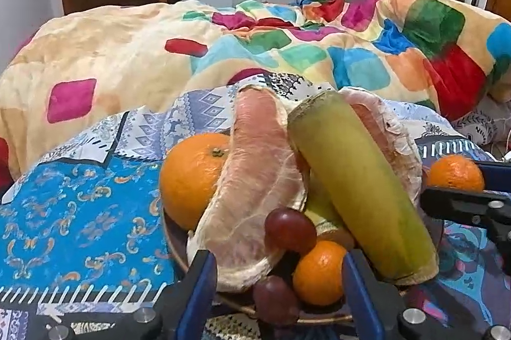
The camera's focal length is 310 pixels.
The answer for where the brown plate near [338, 313] is vertically in the image relative to the small dark red fruit near [289, 230] is down.
For it to be horizontally centred in the picture, the brown plate near [338, 313] would have to travel to the left.
